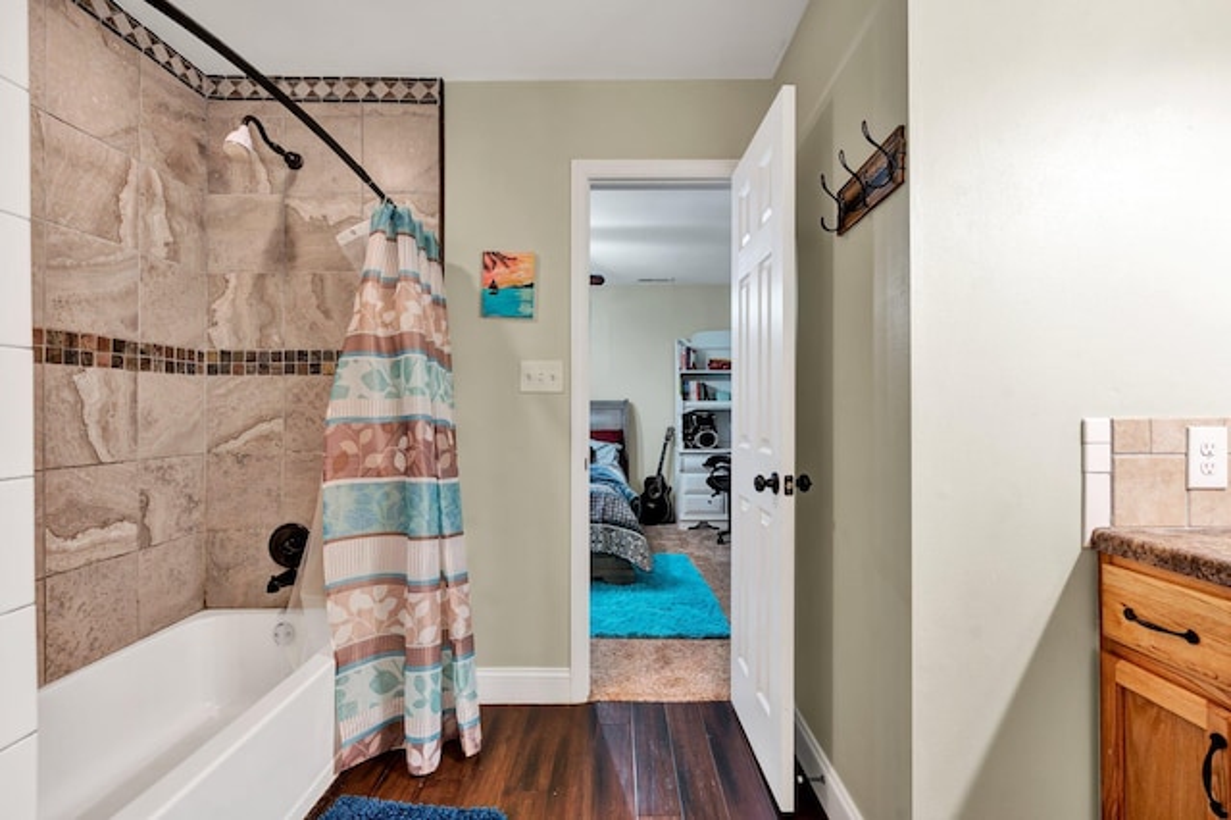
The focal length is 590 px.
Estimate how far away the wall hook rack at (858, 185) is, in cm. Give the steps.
Edges: (905, 125), (822, 230)
Physical span: about 32.5 cm
Span in the image = sqrt((905 - 822)^2 + (230 - 125)^2) = 134 px
Distance from the camera = focal length * physical span / span in the image = 590 * 32.5 / 134 = 143.1 cm
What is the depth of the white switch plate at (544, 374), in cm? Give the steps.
Edges: (519, 376), (563, 376)
Physical span: about 18.0 cm
Span in the image = 563 - 519 = 44 px
Distance from the camera = focal length * physical span / span in the image = 590 * 18.0 / 44 = 241.4 cm
